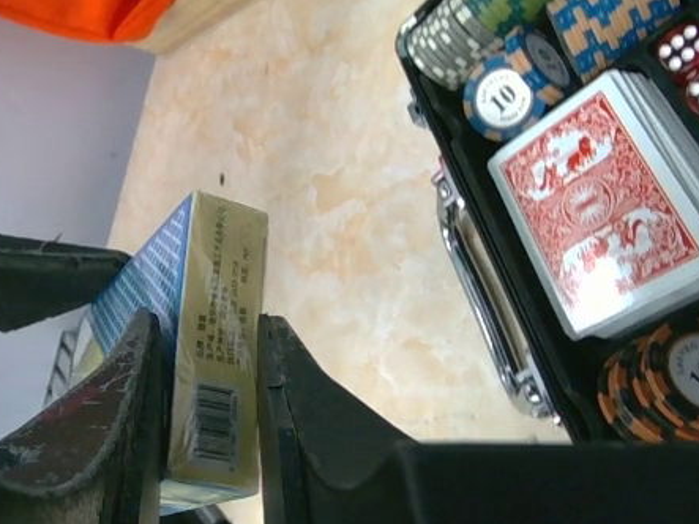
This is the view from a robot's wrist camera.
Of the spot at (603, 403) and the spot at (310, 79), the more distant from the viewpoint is the spot at (310, 79).
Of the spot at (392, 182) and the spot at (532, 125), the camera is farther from the spot at (392, 182).
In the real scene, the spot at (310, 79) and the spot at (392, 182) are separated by 119 mm, point to point.
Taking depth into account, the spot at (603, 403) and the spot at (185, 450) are 186 mm apart.
